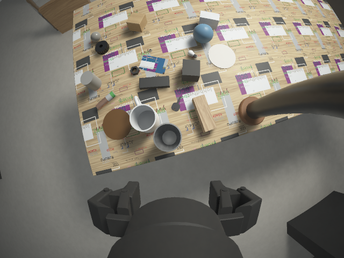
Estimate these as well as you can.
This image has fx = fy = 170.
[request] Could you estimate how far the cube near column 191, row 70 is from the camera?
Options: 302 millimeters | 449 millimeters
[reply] 449 millimeters
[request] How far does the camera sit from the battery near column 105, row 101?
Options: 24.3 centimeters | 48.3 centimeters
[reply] 48.3 centimeters
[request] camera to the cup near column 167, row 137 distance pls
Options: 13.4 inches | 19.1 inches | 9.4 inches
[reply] 19.1 inches
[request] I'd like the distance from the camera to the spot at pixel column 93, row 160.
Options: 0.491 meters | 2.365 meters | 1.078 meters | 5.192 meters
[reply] 0.491 meters
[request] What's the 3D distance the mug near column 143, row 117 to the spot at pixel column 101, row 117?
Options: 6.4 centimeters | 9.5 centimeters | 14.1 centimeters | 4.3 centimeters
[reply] 14.1 centimeters
